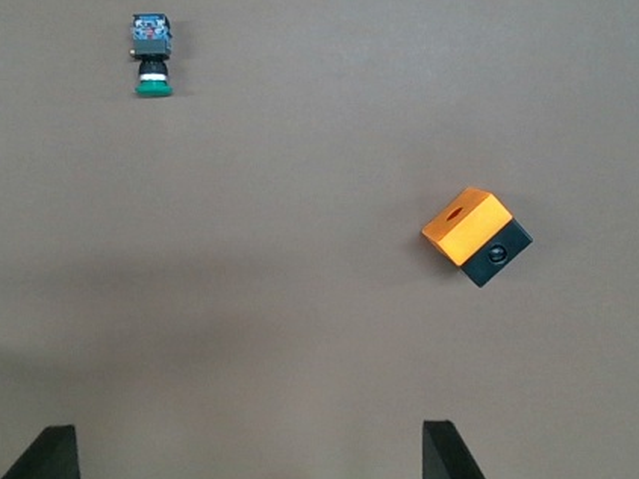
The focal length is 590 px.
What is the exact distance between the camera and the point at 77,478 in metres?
0.154

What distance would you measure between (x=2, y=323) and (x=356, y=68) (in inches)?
19.17

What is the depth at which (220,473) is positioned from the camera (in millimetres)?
697

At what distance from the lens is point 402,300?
2.204 feet

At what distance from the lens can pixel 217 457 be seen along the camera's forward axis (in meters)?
0.693

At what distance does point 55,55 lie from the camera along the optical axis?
60.0cm

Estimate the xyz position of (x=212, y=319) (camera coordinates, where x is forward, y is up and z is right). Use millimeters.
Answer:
(662, -90, -121)

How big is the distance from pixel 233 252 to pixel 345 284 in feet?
0.428

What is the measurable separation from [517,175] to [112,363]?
1.644 ft

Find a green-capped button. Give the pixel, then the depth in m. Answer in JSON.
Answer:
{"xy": [155, 56], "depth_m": 0.585}

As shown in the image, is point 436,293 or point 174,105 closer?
point 174,105

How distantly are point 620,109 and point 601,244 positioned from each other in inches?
5.89

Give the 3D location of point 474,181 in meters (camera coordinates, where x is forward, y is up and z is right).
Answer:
(0.652, 0.065, 0.170)

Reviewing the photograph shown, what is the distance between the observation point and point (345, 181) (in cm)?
64.3

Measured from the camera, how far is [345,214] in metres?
0.650

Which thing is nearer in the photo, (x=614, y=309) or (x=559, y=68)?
(x=559, y=68)

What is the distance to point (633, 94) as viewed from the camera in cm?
64.4

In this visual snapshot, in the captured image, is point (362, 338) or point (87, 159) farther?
point (362, 338)
